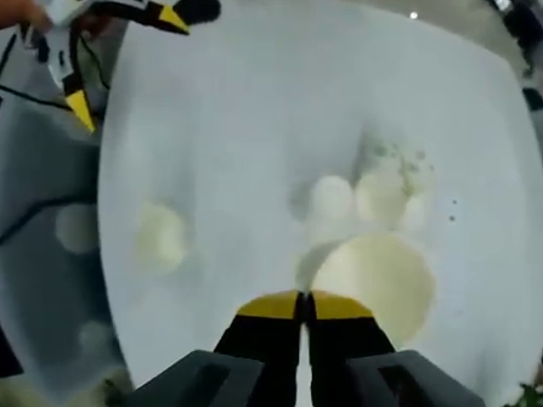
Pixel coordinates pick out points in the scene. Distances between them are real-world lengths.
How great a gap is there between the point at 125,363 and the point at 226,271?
239 millimetres

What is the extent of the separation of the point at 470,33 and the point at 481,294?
309.3 centimetres

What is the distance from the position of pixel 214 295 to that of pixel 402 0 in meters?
2.725

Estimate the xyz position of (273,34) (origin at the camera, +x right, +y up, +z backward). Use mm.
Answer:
(-3, 298, -388)

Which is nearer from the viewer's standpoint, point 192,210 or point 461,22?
point 192,210

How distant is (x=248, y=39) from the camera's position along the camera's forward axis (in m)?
0.380

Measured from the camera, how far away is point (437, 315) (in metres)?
0.375

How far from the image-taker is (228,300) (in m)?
0.331

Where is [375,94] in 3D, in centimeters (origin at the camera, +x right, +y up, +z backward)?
(18.5, 19.5, -40.4)

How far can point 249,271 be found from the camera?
1.117ft

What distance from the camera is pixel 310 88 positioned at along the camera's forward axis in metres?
0.385

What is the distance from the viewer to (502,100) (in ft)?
1.599

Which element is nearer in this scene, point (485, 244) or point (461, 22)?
point (485, 244)

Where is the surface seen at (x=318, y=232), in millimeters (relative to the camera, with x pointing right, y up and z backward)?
(66, -42, -359)

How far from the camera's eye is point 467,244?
1.315 ft

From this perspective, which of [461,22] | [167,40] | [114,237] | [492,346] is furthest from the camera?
[461,22]

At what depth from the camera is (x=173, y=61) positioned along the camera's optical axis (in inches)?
14.02

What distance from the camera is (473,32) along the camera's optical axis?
1.788 meters

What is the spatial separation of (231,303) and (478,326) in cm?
52.7

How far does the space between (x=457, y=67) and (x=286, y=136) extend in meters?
0.519

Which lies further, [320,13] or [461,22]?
[461,22]

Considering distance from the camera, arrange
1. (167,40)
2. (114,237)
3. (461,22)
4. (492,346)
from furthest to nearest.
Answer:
1. (461,22)
2. (492,346)
3. (167,40)
4. (114,237)

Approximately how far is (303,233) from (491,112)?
0.611 metres
